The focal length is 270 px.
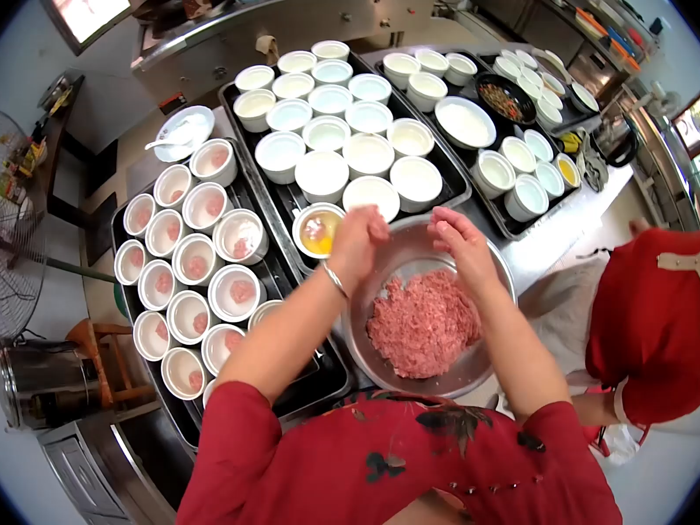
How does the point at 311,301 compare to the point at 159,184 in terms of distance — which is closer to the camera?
the point at 311,301

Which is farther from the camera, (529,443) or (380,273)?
(380,273)

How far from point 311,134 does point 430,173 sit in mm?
247

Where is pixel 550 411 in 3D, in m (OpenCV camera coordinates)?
(0.243, 0.181, 0.220)

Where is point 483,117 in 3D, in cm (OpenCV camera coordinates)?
(34.1, -37.0, 55.7)

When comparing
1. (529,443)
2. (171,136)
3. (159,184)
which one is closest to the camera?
(529,443)

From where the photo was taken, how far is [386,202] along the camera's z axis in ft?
1.512

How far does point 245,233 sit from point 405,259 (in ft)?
1.041

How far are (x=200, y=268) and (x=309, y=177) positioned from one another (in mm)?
266

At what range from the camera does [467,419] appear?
23.4 centimetres

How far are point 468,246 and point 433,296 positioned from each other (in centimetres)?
16.6

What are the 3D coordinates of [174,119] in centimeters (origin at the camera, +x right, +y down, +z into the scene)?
(-45.4, -37.1, 51.8)

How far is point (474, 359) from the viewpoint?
1.500 ft

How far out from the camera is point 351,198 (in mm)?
461

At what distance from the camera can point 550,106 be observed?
21.77 inches

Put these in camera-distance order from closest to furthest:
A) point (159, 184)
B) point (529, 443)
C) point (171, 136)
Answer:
point (529, 443) → point (159, 184) → point (171, 136)

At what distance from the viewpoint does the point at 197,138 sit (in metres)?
0.548

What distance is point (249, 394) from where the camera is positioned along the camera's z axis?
0.235 metres

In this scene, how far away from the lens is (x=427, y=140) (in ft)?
1.665

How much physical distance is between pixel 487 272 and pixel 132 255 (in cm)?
65.7

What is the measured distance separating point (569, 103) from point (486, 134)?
0.611 m

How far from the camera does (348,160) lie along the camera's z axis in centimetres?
47.9

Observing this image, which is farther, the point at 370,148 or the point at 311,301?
the point at 370,148
